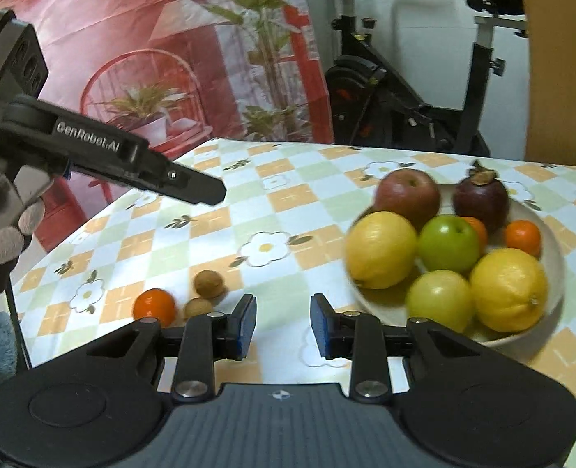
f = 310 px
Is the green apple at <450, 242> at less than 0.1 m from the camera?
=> No
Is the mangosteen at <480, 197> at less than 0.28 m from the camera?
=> Yes
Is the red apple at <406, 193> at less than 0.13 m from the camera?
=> No
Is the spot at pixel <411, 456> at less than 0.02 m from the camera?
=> No
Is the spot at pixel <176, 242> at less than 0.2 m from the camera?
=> No
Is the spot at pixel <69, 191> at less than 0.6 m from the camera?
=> No
